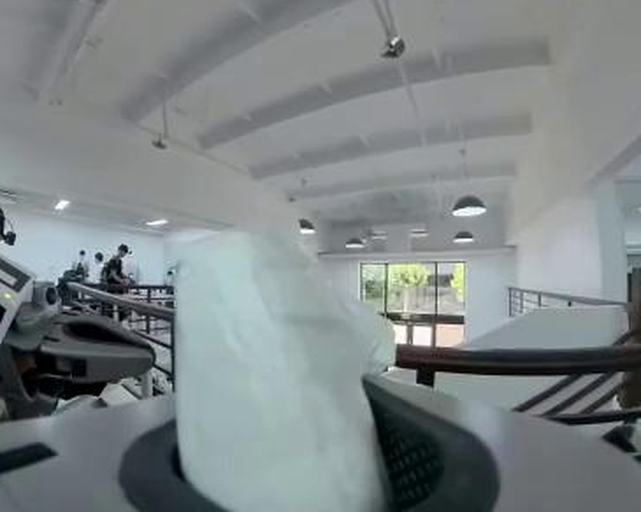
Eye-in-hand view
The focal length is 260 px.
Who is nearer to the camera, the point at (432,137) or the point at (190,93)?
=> the point at (190,93)
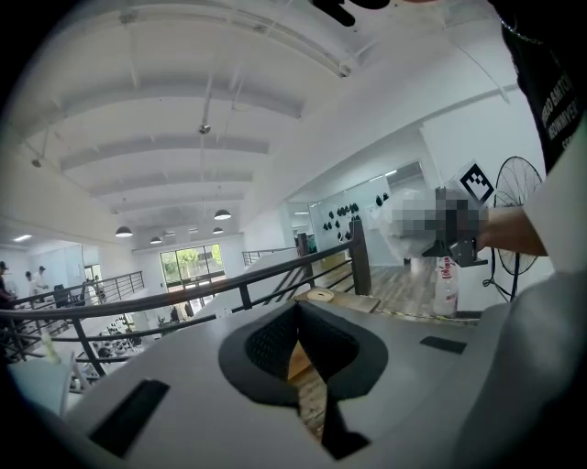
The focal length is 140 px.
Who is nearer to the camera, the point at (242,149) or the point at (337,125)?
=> the point at (337,125)
